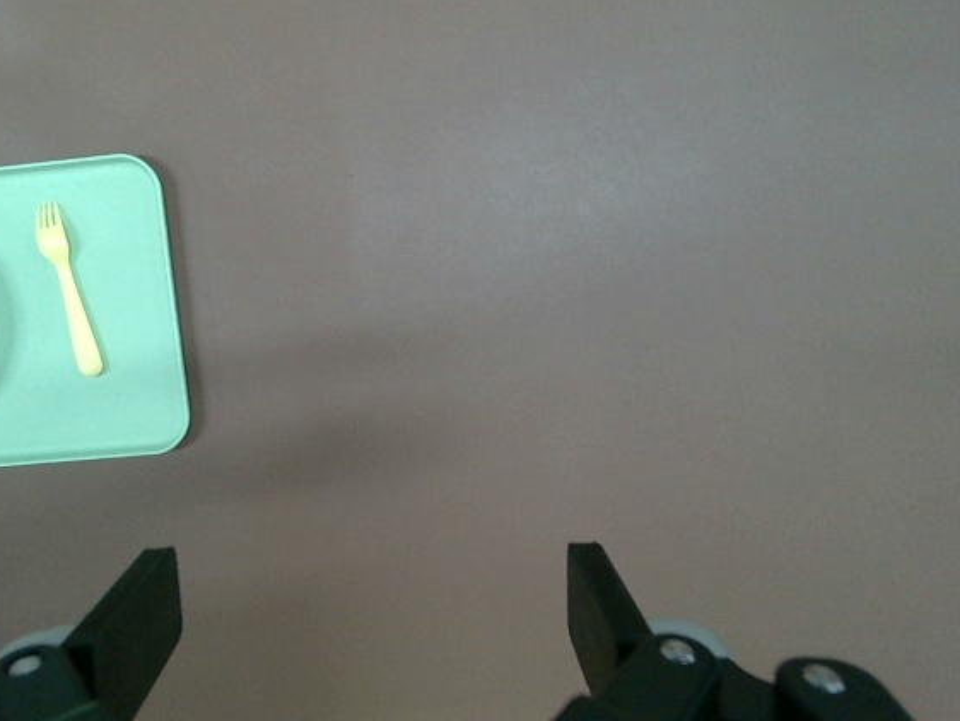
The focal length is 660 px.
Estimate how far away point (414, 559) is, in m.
0.594
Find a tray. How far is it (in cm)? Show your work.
Pixel: (24, 409)
Endpoints: (5, 167), (30, 464)
Apparent size = √((30 - 5)² + (464 - 167)²) = 298 px
Real size ≈ 26.7 cm
Distance = focal length · real size / apparent size = 660 · 26.7 / 298 = 59.1 cm
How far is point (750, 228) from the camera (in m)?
0.553
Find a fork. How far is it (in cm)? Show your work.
Pixel: (55, 250)
Endpoints: (42, 203), (90, 375)
Apparent size = √((90 - 42)² + (375 - 203)²) = 179 px
Real size ≈ 15.6 cm
Distance = focal length · real size / apparent size = 660 · 15.6 / 179 = 57.5 cm
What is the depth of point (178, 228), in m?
0.576
